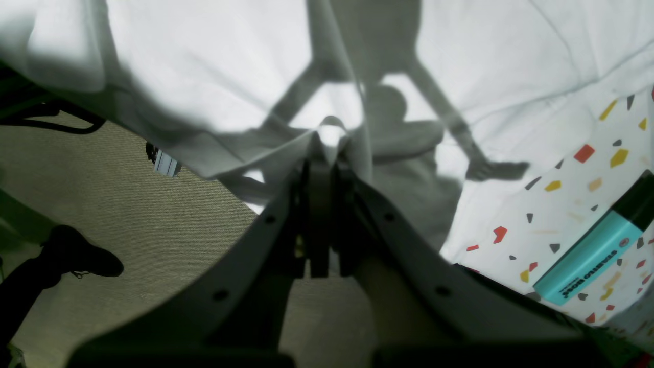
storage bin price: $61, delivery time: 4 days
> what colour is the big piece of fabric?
white
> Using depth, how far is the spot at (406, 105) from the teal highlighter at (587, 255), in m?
0.157
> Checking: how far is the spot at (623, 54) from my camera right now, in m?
0.128
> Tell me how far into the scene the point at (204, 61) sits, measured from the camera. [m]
0.105
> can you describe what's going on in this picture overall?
a dark gripper is reaching in from the bottom edge over a big piece of white fabric, with shadows falling across it. on the right there's a marker-like item on a speckled surface, and on the left you can see a brownish floor and someone's dark shoe.
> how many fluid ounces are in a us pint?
there are 16 us fluid ounces in a us pint.
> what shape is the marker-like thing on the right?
long and flat-sided, like a bar
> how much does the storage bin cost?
the storage bin costs $61.
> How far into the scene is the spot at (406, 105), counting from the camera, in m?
0.127
